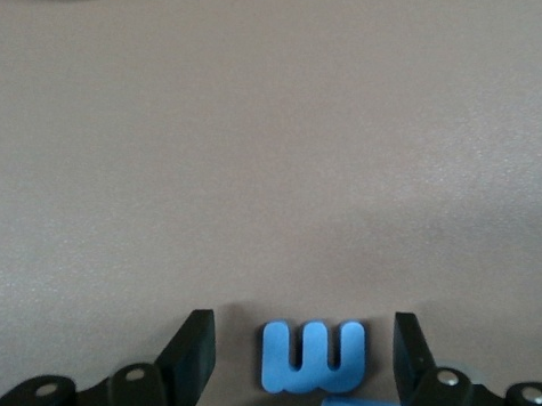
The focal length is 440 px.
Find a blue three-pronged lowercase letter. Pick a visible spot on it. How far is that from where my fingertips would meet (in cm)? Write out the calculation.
Where the fingertips would meet: at (303, 344), depth ~ 16.4 cm
Blue three-pronged lowercase letter: at (313, 358), depth ~ 15.8 cm
Forward = object depth - fingertip depth = 15.8 - 16.4 = -0.6 cm
Right of the fingertips ~ 0.4 cm
Down from the fingertips ~ 0.3 cm
Distance = sqrt(forward**2 + right**2 + down**2) = sqrt((-0.6)**2 + 0.4**2 + 0.3**2) = 0.8 cm
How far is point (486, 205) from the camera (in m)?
0.180
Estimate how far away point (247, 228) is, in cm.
17.0
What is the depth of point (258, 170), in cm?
17.5
